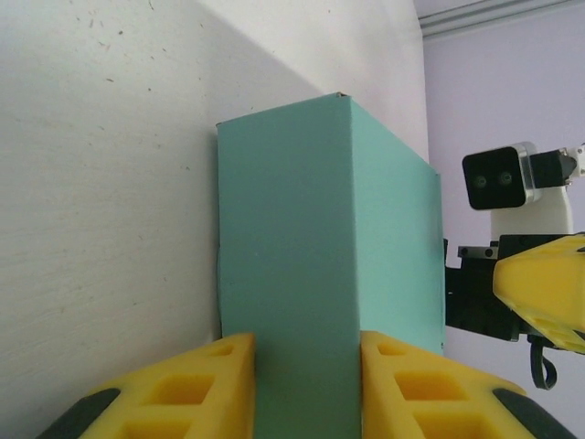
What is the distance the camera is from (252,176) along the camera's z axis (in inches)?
3.67

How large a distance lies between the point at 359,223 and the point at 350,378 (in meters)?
0.04

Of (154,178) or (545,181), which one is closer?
(154,178)

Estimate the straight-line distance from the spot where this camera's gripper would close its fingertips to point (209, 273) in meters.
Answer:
0.03

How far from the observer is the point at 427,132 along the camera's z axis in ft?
2.26

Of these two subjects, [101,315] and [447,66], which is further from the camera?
[447,66]

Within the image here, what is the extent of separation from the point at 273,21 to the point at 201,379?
13.0cm

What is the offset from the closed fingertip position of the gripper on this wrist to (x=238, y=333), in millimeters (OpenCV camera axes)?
(-16, -4, 2)

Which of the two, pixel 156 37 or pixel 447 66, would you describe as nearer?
pixel 156 37

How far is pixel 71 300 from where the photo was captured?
2.60 inches

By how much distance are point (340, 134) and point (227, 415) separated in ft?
0.20

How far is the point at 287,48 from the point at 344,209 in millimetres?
99

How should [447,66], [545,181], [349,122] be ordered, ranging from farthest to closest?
[447,66] > [545,181] > [349,122]

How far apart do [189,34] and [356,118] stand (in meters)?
0.05

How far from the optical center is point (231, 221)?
0.10 meters

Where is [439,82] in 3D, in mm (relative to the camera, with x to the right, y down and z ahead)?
(292, -267, 696)

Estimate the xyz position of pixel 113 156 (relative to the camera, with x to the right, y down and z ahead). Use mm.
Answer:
(-37, -13, 75)

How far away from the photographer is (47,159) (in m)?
0.06

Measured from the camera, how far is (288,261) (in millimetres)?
88

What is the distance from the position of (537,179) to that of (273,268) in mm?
205

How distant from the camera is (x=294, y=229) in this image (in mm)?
87

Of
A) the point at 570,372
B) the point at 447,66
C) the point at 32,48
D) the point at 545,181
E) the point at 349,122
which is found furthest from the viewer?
the point at 447,66

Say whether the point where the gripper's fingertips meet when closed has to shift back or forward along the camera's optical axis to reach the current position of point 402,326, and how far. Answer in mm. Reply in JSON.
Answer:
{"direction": "forward", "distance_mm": 28}

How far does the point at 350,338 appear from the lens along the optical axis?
8.0 cm

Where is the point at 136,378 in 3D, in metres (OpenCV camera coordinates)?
(-0.030, 0.031, 0.069)

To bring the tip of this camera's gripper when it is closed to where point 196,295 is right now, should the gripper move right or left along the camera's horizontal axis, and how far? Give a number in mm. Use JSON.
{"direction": "left", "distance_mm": 27}

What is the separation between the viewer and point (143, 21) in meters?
0.08
